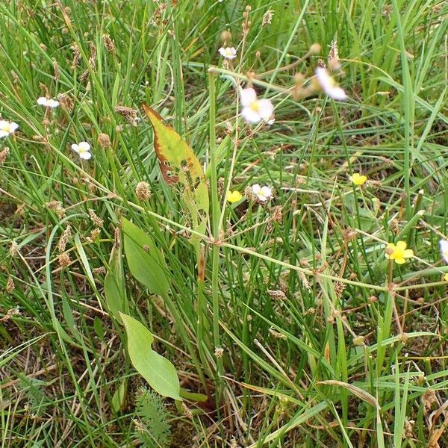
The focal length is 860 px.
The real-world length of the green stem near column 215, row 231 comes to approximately 24.2 cm.
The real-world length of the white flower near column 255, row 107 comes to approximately 2.3 cm.
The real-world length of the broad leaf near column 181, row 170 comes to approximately 11.5 cm.
